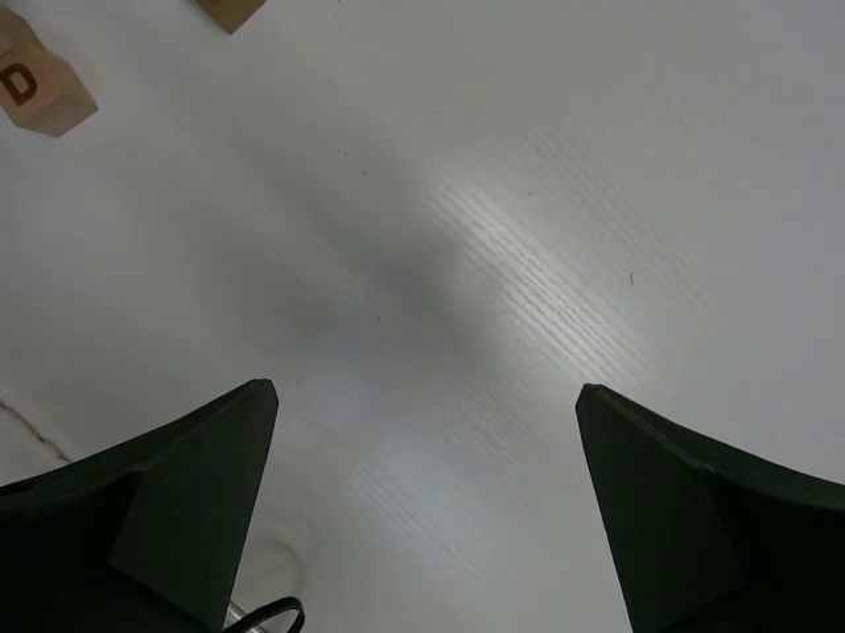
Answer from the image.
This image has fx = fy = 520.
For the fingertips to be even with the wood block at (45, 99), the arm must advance 167 mm.
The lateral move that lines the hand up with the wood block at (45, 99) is 184 mm left.
